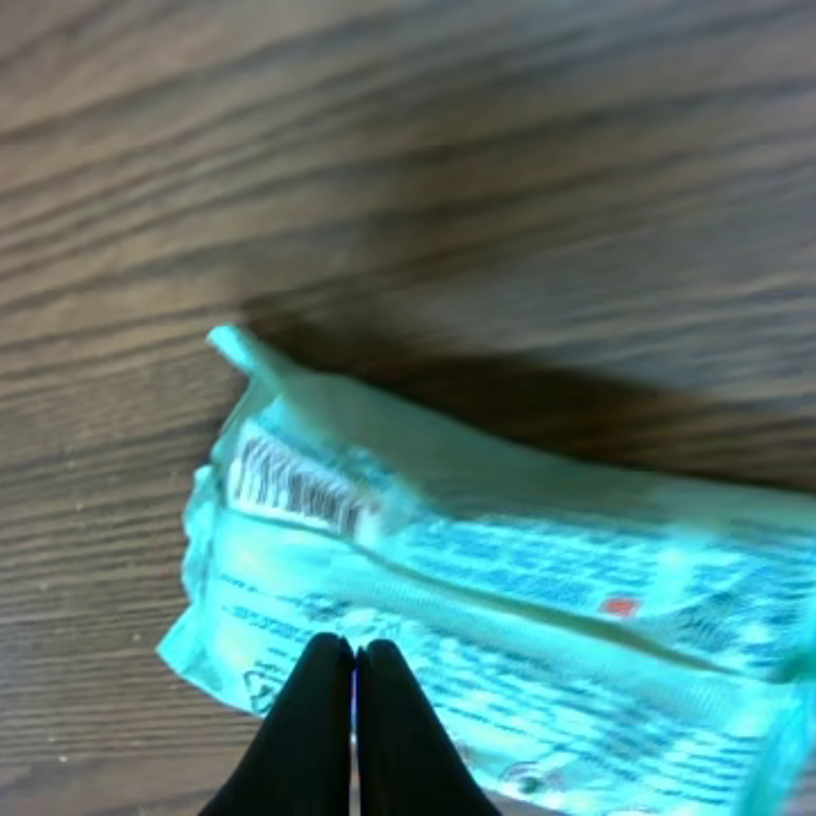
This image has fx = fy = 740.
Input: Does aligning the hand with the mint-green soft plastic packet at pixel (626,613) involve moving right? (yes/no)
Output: Yes.
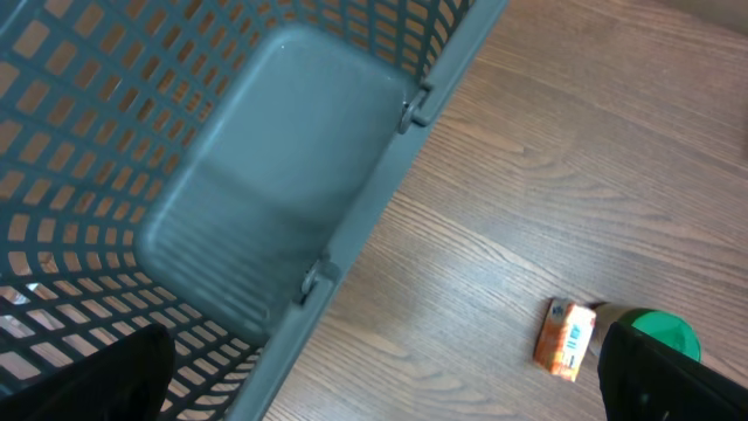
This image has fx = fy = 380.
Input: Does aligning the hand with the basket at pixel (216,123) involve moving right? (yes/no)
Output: No.
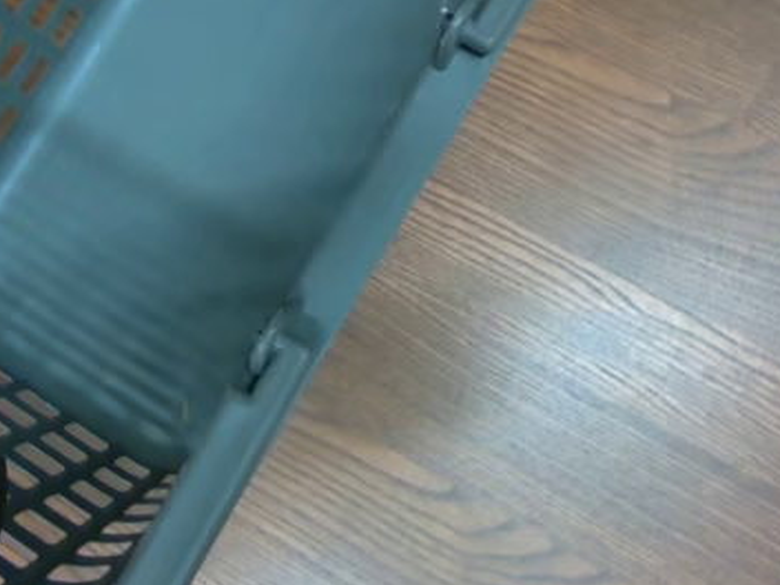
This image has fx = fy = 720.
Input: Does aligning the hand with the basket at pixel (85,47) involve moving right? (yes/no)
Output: No.
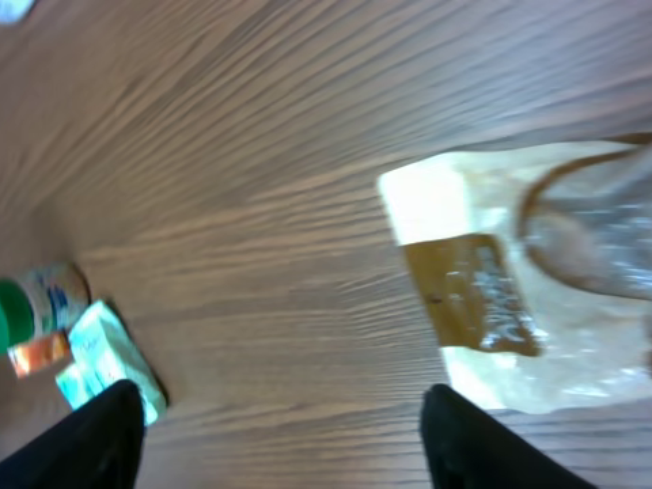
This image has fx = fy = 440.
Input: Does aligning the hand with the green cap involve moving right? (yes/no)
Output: No.
